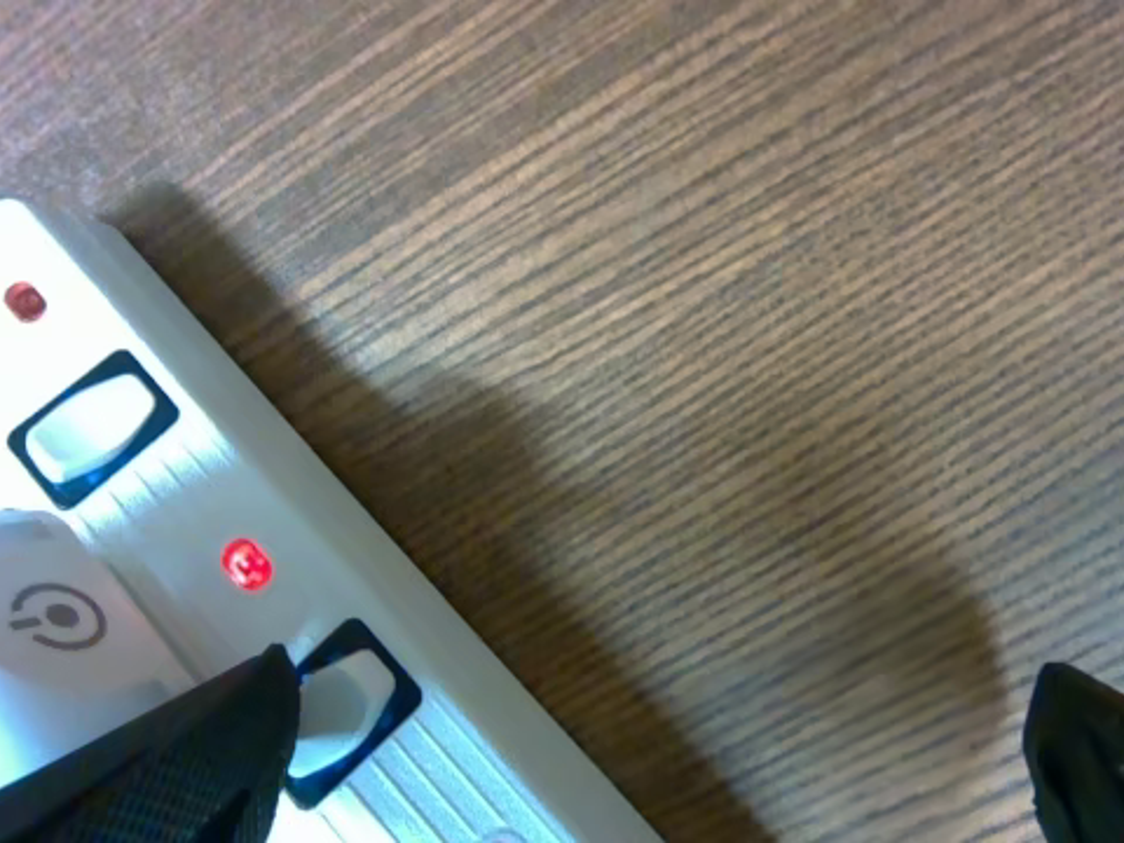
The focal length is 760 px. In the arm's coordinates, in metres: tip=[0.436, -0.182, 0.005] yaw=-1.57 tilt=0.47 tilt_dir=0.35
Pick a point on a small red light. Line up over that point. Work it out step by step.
Small red light: at (22, 296)
Spot straight below the gripper: (683, 653)
Gap right in the picture ~ -0.099 m
Gap up in the picture ~ 0.053 m
Picture right, in the arm's axes = (cos(yaw), sin(yaw)) = (cos(-1.57), sin(-1.57)) = (0.001, -1.000)
Picture up, in the arm's axes = (-sin(yaw), cos(yaw)) = (1.000, 0.001)
Move = gap right * picture right + gap up * picture up = -0.099 * (0.001, -1.000) + 0.053 * (1.000, 0.001) = (0.053, 0.099) m
New position = tip + move = (0.436, -0.182) + (0.053, 0.099) = (0.489, -0.083) m
Length of the move = sqrt(0.053**2 + 0.099**2) = 0.112 m
Lined up before the move (within 0.02 m)? 0.112 >= 0.02, so no
